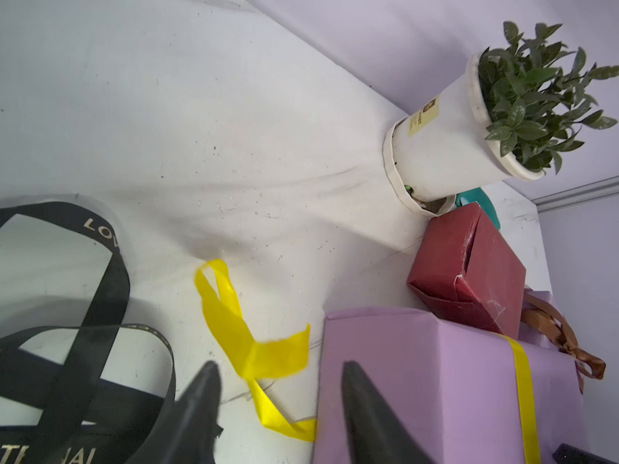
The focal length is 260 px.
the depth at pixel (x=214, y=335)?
232 millimetres from the camera.
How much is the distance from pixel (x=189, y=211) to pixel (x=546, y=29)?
It's about 421 millimetres.
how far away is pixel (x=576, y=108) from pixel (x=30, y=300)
My estimate is 523 millimetres.
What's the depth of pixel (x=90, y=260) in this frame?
Approximately 191 millimetres.
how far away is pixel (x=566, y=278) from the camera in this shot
Depth: 710 millimetres.
